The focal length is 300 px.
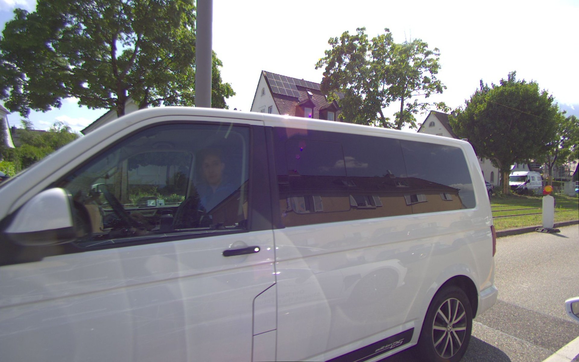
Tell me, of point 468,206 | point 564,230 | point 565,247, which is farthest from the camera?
point 564,230

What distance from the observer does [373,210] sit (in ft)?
6.84

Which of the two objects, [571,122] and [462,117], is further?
[571,122]

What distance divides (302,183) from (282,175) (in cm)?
22

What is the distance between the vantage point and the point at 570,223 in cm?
1140

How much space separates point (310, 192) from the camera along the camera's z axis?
2.18 m

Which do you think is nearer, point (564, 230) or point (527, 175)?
point (564, 230)

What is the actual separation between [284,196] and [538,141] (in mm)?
35992

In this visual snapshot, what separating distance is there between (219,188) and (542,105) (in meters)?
35.8

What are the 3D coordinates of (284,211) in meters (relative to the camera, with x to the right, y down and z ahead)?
(-0.05, 0.21, 2.29)

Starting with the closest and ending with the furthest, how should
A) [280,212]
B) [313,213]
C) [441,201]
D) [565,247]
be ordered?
1. [313,213]
2. [280,212]
3. [441,201]
4. [565,247]

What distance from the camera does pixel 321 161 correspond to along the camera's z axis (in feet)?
7.72

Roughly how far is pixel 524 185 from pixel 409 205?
1500 inches

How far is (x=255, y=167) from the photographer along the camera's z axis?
1.66 meters

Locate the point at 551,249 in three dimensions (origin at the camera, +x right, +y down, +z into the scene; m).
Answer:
(6.28, 1.53, 7.17)

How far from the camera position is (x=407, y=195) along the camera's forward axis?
83.7 inches

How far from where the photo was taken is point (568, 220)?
39.9 ft

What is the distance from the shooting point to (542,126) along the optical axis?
27.3 m

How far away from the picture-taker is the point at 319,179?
2482 mm

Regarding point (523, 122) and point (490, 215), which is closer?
point (490, 215)

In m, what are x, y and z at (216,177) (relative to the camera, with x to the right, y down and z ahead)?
(-0.40, -0.03, 1.58)

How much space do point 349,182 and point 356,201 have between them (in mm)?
134

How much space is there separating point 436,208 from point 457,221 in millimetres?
379
